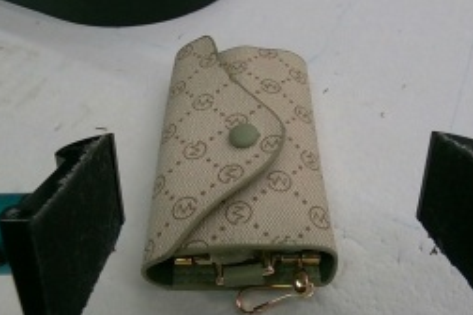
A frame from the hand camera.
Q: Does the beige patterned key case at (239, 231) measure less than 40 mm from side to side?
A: No.
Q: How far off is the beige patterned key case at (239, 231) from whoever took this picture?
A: 125 mm.
